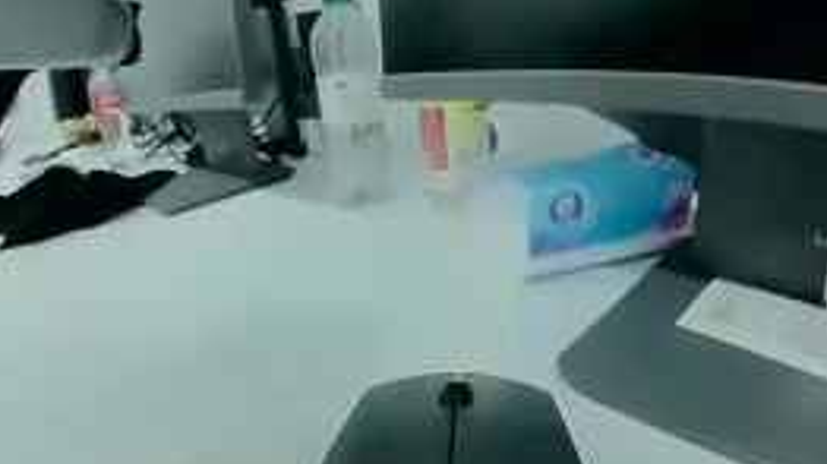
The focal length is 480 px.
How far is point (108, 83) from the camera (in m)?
0.723
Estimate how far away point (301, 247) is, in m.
0.387
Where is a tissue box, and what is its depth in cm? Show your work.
Pixel: (598, 206)
Endpoints: (584, 156), (604, 261)
Size in pixels = √((604 − 584)² + (261 − 156)²) = 107 px
Real size ≈ 6.9 cm
Depth = focal length × real size / size in pixels = 480 × 6.9 / 107 = 31.0 cm
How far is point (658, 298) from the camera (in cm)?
24.7
